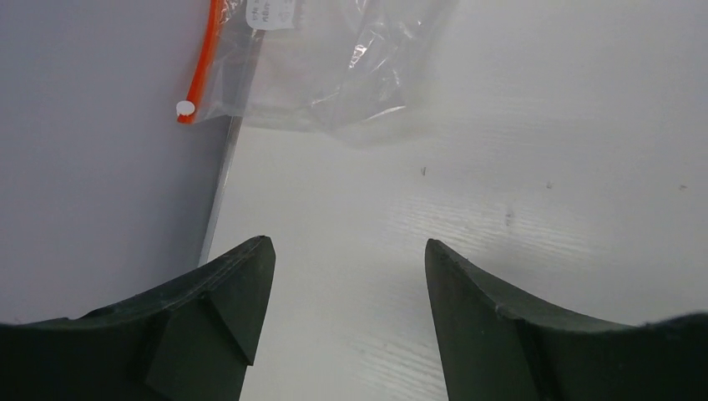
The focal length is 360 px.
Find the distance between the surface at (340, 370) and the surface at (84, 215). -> 23.6 cm
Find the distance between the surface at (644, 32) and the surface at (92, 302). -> 47.0 cm
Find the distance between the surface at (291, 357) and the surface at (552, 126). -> 28.0 cm
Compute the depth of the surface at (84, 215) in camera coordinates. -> 27.9 cm
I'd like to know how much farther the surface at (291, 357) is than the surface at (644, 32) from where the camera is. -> 6.5 cm
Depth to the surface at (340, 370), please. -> 29.5 cm
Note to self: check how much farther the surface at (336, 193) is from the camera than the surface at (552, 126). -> 5.7 cm
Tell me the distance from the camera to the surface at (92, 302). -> 29.9 cm
